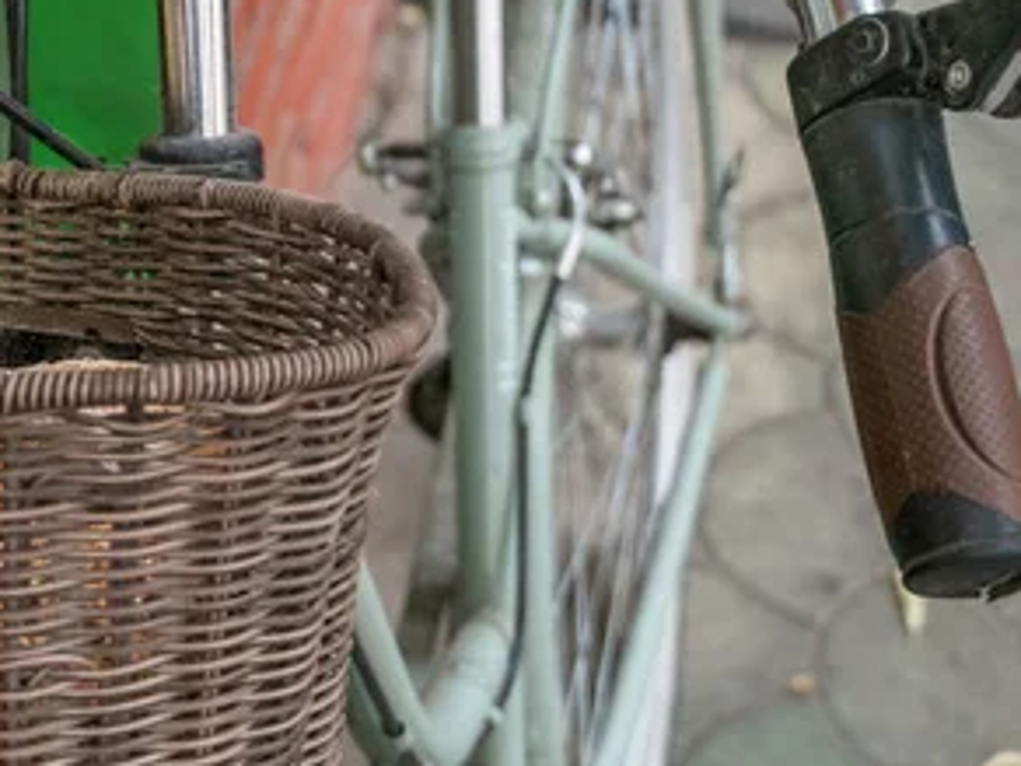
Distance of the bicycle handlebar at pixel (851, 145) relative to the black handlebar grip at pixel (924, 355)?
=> Roughly 6.8 centimeters in a straight line.
